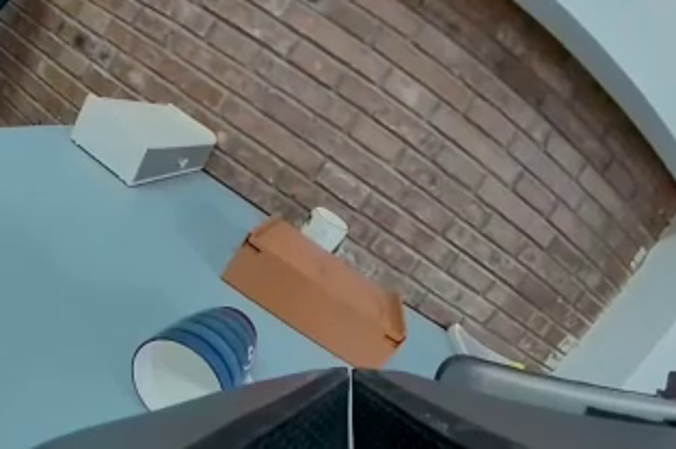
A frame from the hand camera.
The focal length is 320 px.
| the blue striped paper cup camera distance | 19.8cm |
